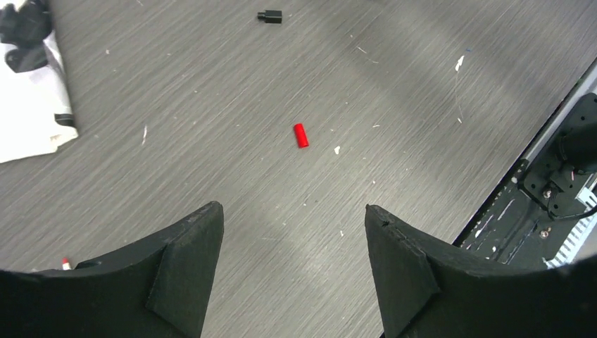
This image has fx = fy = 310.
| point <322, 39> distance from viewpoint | 425 millimetres |
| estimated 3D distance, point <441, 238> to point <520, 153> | 177 millimetres |
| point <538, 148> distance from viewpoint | 433 millimetres |
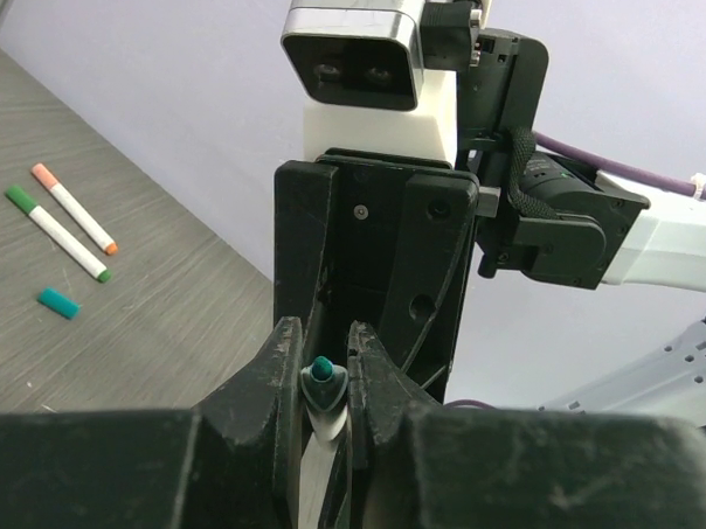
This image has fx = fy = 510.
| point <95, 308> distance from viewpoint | 425 millimetres |
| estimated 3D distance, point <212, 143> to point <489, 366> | 498 millimetres |
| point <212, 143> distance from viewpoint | 673 millimetres |
